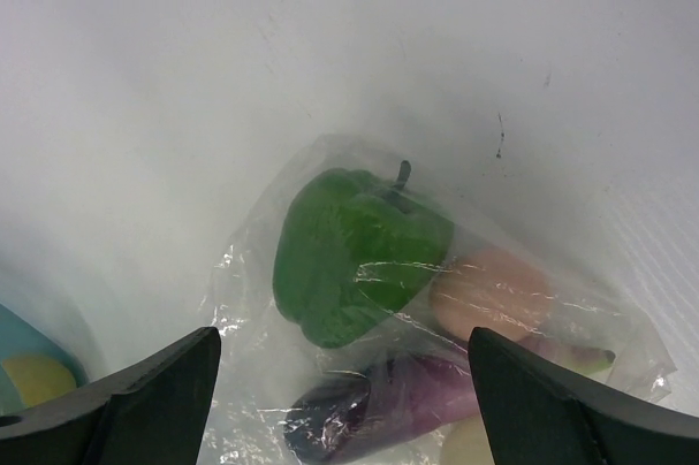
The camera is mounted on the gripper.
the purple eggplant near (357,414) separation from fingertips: 0.10 meters
